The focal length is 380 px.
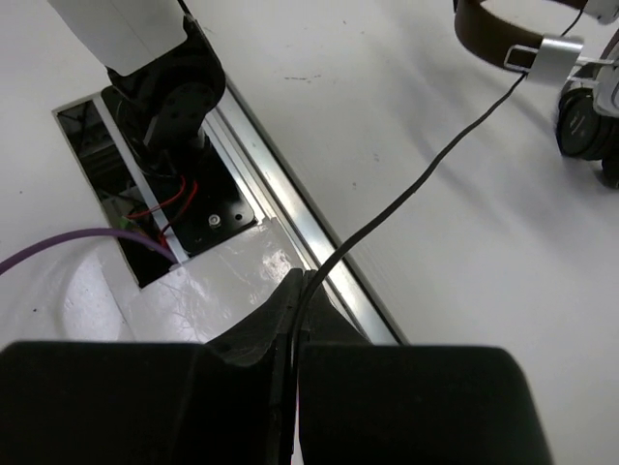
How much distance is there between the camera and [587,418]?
320mm

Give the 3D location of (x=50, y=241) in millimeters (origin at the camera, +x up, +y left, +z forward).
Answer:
(-10, 229, 321)

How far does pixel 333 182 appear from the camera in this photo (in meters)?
0.38

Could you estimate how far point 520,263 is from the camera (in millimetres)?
366

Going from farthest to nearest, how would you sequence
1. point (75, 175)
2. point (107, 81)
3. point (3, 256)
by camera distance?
1. point (107, 81)
2. point (75, 175)
3. point (3, 256)

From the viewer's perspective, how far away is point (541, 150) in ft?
1.38

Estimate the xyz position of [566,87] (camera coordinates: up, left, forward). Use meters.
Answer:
(0.165, -0.289, 0.437)

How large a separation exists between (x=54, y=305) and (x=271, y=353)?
31.6cm

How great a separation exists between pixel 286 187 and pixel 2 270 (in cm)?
24.9

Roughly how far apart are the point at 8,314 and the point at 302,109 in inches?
12.58

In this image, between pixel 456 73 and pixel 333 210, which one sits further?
pixel 456 73

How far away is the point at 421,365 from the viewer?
0.03m

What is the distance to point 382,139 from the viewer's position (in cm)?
40.1

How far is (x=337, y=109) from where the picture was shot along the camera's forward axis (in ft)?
1.34

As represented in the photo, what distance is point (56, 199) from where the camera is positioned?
337mm

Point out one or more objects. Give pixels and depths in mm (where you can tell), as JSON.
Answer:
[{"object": "cable", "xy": [416, 184]}, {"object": "aluminium rail", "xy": [290, 203], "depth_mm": 365}]

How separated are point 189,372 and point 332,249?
32.1 centimetres

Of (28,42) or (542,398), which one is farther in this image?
(28,42)
